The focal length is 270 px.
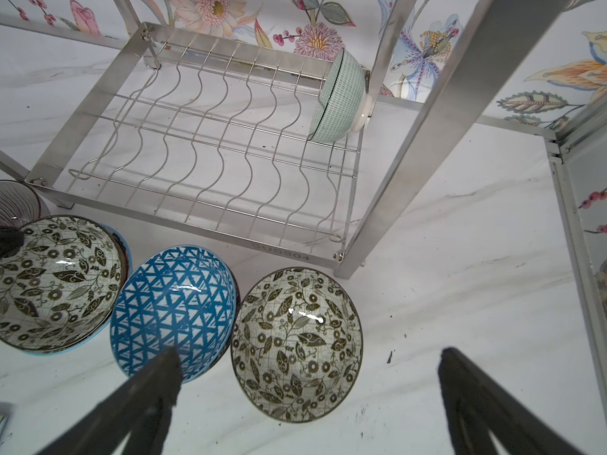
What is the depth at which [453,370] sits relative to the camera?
8.9cm

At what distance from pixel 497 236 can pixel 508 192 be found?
7.8 centimetres

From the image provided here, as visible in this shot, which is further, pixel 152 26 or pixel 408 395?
pixel 152 26

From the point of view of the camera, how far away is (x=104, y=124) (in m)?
0.410

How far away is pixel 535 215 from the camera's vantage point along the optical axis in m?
0.382

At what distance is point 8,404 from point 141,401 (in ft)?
1.144

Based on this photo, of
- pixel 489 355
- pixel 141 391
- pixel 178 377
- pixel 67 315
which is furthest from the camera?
pixel 489 355

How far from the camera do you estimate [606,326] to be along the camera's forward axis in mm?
374

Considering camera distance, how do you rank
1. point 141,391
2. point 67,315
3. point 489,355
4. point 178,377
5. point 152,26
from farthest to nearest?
point 152,26 → point 489,355 → point 67,315 → point 178,377 → point 141,391

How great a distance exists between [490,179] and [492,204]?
0.041 meters

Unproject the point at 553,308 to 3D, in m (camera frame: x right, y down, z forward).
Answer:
(0.315, 0.095, 0.336)

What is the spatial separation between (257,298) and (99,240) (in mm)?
180

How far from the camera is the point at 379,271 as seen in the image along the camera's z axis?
1.130ft

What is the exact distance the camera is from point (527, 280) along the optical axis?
0.347 m

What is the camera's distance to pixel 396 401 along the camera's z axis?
0.971 ft

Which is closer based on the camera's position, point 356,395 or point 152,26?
point 356,395

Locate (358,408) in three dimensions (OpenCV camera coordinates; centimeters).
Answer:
(5.8, 17.9, 29.3)

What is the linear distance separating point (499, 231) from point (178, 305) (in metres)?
0.427

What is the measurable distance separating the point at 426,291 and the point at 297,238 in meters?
0.176

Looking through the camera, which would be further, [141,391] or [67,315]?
[67,315]

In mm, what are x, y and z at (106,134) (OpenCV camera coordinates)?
(-302, -135, 403)

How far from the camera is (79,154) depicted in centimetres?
38.9

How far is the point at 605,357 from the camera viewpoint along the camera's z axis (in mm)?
358
